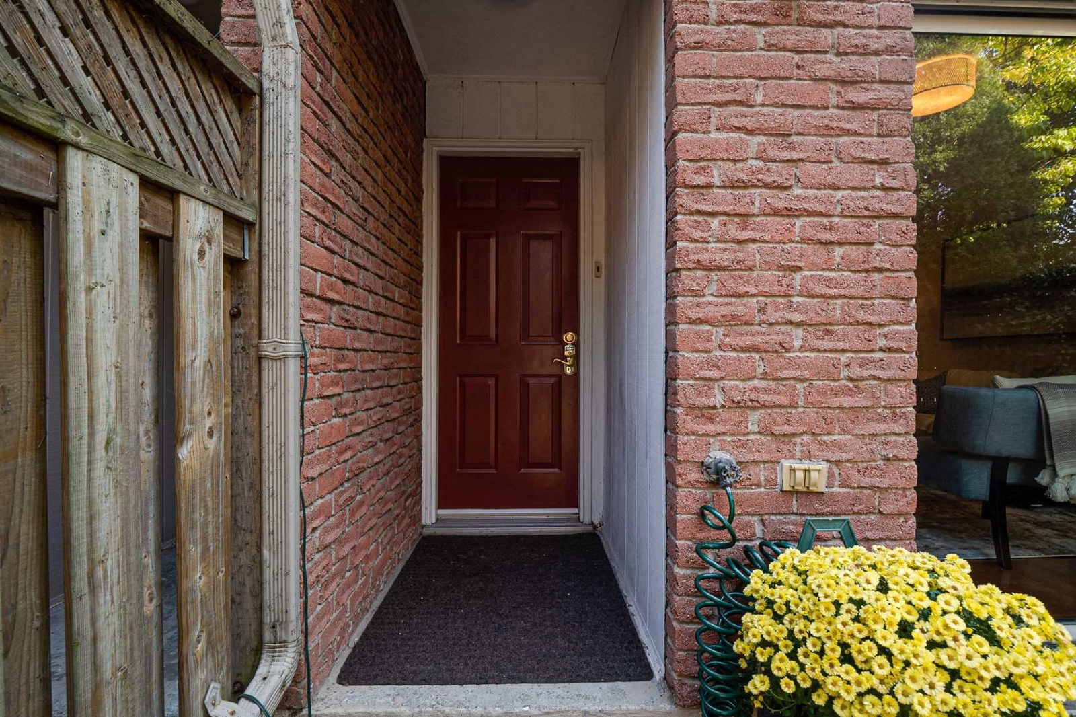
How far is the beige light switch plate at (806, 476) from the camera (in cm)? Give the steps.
Edge pixels: (779, 476), (827, 477)
True size ≈ 13.5 cm
Size in pixels = √((827 - 779)² + (477 - 476)²) = 48 px
Focal length ≈ 500 px
Depth = focal length × true size / size in pixels = 500 × 13.5 / 48 = 140.6 cm
